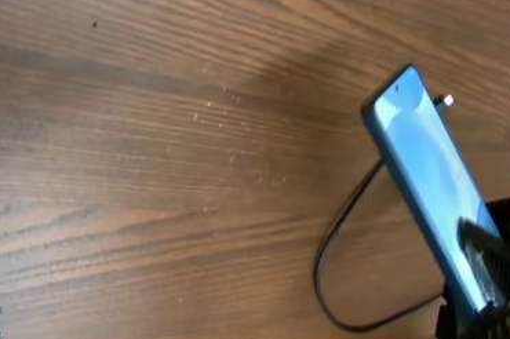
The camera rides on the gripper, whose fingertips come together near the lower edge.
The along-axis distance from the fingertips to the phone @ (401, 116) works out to 15.8 centimetres.
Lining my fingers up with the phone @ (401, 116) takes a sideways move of 9.7 centimetres to the right.
